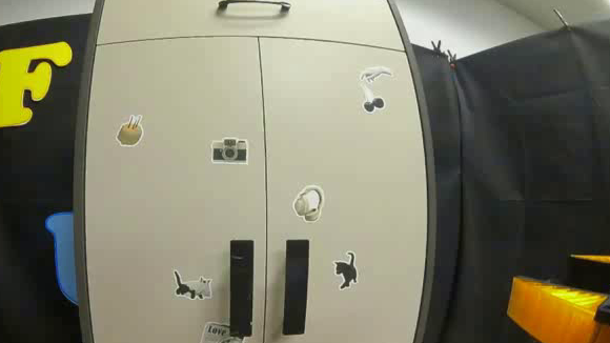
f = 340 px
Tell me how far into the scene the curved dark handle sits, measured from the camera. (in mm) 517
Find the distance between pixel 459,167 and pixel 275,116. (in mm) 861
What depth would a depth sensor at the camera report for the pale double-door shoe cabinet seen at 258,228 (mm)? 450
